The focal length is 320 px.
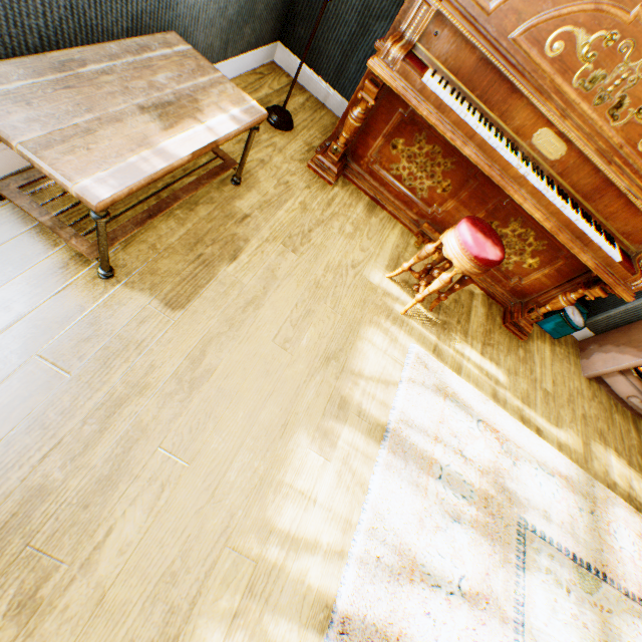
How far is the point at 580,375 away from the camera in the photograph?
340cm

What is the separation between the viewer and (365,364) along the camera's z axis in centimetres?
211

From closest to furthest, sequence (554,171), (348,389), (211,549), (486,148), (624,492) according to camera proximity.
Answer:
(211,549) → (348,389) → (486,148) → (554,171) → (624,492)

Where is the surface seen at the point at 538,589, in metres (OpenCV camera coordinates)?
(1.30, 1.61, 1.93)

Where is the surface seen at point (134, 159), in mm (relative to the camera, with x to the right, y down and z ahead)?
(-744, -644, 1283)

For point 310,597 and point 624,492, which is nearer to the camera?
point 310,597

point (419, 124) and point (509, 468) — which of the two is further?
point (419, 124)

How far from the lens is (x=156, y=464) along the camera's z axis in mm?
1350

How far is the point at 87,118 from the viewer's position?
126cm

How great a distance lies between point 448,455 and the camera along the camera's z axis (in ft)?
6.73

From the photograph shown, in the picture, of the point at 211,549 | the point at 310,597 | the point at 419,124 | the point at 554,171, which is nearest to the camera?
the point at 211,549

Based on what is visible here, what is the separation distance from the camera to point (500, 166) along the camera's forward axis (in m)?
2.13

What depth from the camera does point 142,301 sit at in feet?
5.29

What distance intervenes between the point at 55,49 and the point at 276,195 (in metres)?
1.32

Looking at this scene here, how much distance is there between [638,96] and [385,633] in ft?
10.4

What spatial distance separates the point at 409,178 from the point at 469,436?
6.96 ft

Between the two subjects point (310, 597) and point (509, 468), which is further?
point (509, 468)

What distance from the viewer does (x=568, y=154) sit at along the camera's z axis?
7.06ft

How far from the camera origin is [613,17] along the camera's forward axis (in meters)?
1.73

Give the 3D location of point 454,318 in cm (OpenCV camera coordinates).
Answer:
(116, -2, 279)

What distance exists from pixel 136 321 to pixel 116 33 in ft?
4.75

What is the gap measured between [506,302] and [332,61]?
2866 millimetres

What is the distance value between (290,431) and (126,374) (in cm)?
82
